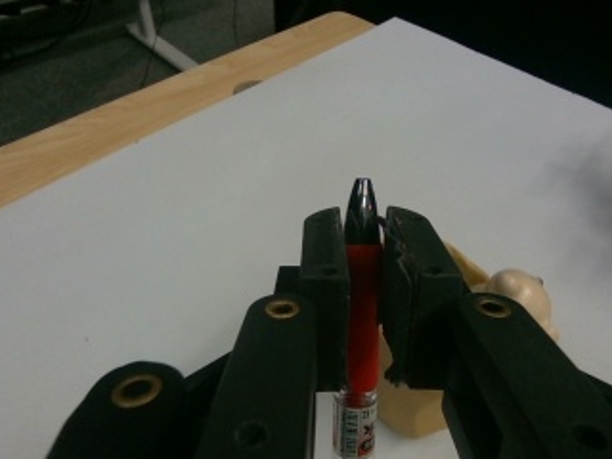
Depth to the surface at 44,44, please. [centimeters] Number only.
160.3

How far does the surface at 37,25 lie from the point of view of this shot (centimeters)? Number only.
168.4

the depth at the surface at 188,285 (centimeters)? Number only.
27.5

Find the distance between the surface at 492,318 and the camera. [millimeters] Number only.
69

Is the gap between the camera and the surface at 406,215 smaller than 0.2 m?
yes

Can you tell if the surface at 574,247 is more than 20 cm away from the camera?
yes

